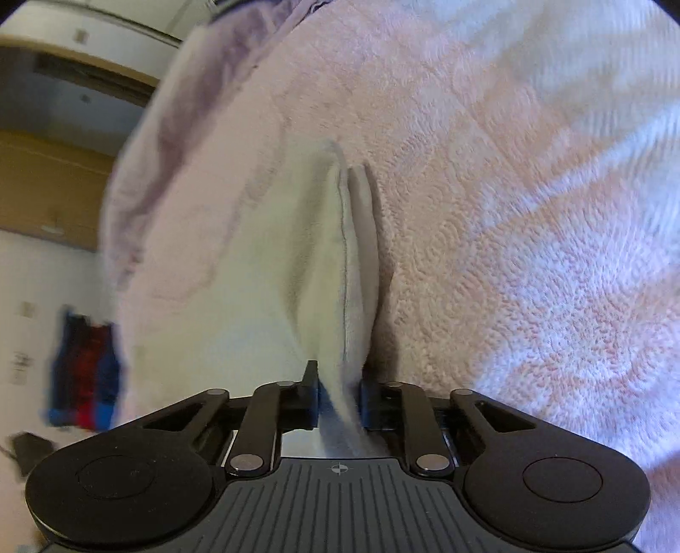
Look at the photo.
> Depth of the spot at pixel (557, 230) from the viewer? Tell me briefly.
The camera sees the spot at pixel (557, 230) at a depth of 108 millimeters.
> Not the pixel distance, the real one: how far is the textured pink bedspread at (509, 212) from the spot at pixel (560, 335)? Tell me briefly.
Straight-line distance, the textured pink bedspread at (509, 212) to the spot at pixel (560, 335): 59 millimeters.
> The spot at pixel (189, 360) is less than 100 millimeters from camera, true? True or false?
False.
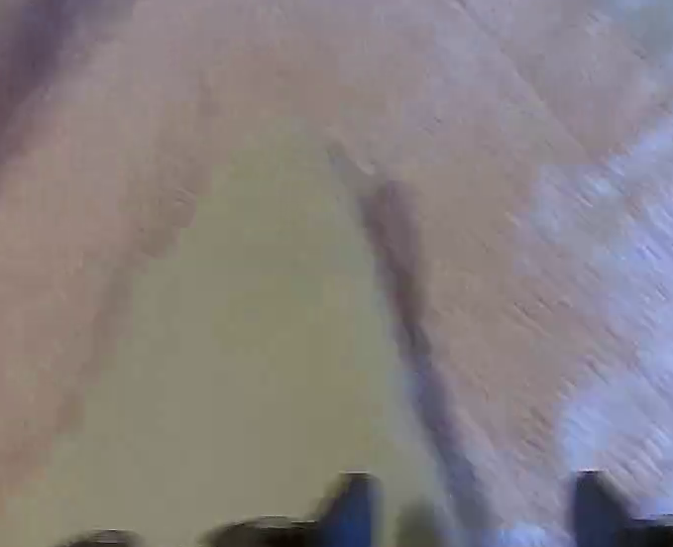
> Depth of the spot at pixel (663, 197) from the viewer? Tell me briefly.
The camera sees the spot at pixel (663, 197) at a depth of 187 millimeters.
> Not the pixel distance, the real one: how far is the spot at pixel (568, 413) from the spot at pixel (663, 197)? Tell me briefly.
Straight-line distance, the spot at pixel (568, 413) to the spot at pixel (663, 197): 65 millimeters.
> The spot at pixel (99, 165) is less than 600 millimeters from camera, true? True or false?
True.
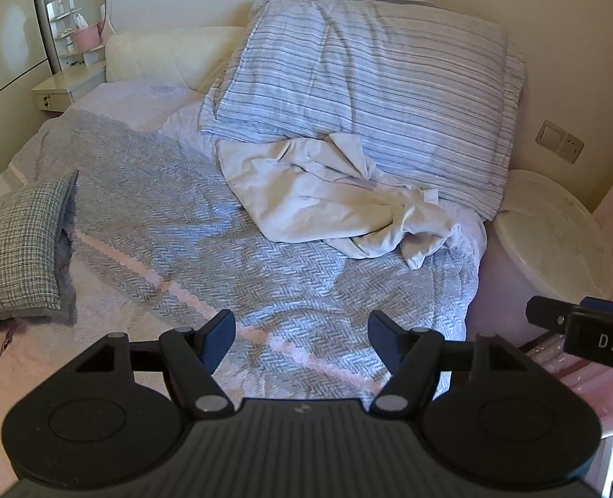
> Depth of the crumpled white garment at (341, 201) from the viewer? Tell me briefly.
The camera sees the crumpled white garment at (341, 201) at a depth of 573 millimeters.
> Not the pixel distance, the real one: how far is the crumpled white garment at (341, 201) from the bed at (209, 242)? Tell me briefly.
Straight-line distance, the crumpled white garment at (341, 201) to the bed at (209, 242): 253 millimeters.
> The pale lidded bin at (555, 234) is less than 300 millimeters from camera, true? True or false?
False.
